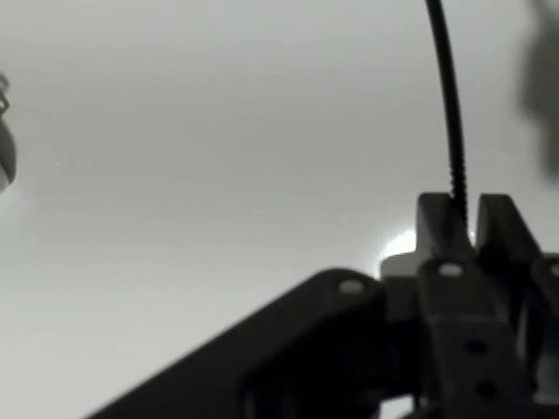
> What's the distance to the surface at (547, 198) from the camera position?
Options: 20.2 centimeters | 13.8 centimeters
20.2 centimeters
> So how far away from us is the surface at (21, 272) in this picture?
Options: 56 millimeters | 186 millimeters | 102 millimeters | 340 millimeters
340 millimeters
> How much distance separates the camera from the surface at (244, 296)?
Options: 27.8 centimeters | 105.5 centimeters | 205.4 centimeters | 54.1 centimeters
27.8 centimeters
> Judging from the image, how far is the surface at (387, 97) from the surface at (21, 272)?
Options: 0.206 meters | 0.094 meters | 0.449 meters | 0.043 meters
0.206 meters
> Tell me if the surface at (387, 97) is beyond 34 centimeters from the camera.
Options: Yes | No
No
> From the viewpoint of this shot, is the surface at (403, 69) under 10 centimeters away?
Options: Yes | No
No
